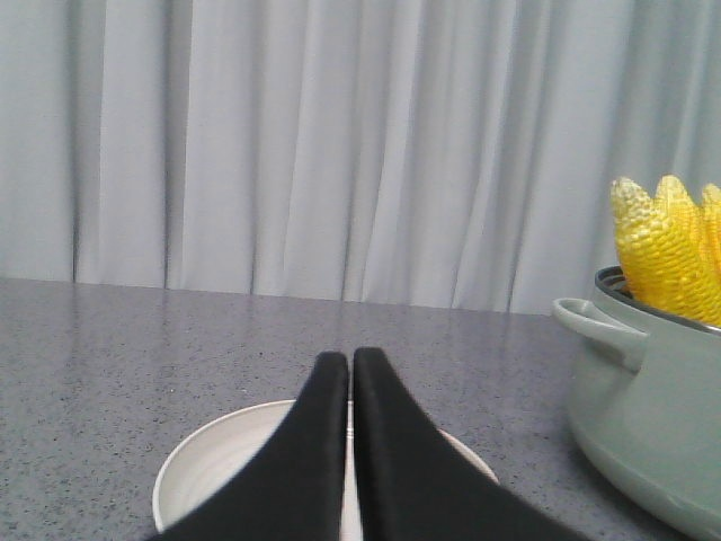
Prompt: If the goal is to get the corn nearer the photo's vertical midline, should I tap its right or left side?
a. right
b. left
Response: a

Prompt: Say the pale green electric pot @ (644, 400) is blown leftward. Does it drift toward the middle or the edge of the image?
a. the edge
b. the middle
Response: b

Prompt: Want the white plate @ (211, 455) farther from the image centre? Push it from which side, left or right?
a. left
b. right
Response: b

